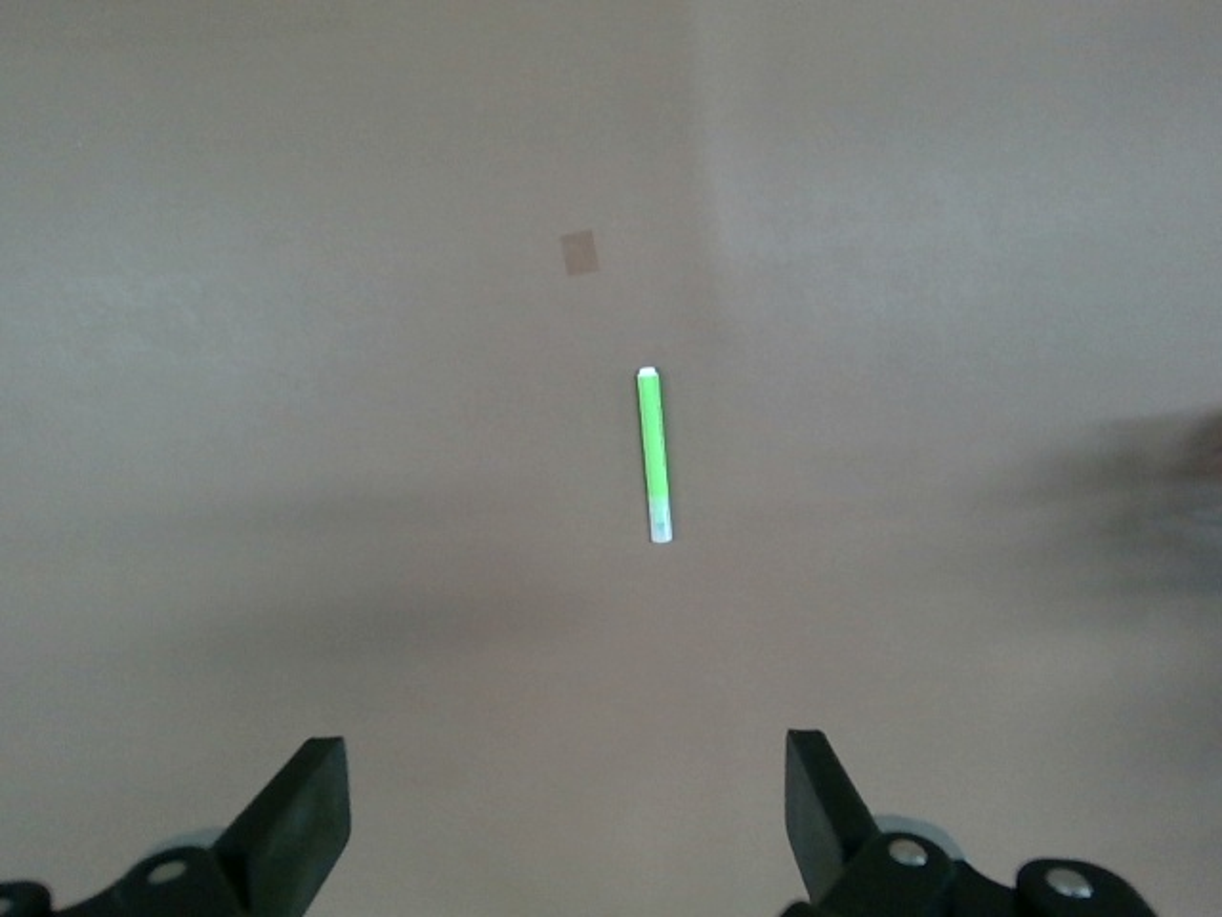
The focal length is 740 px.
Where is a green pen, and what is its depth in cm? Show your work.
Position in the image: (646, 381)
Edges: (647, 367), (661, 540)
Apparent size = √((661 − 647)² + (540 − 367)²) = 174 px
Real size ≈ 13.3 cm
Depth = focal length × real size ÷ apparent size = 740 × 13.3 ÷ 174 = 56.6 cm
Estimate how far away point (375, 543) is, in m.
0.576
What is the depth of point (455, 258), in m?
0.544
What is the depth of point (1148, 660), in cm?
58.8
